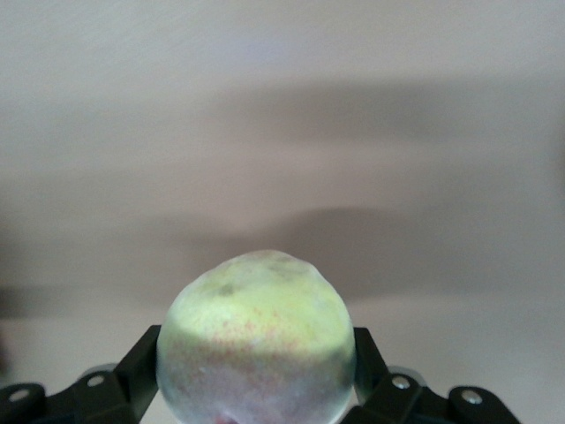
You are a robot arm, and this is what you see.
Q1. So how far away from us is the peach at [255, 344] in this picture?
A1. 0.114 meters

Q2. From the camera's point of view, which is nearer: pixel [83, 43] or pixel [80, 391]?
A2. pixel [80, 391]

Q3. Pixel [252, 146] or pixel [469, 338], farther from camera?
A3. pixel [469, 338]

Q4. Is pixel [538, 208] at less than 0.4 meters from the camera? Answer yes or no.
A4. yes

Q5. Quick one: depth of pixel [454, 295]?
A5. 0.247 meters

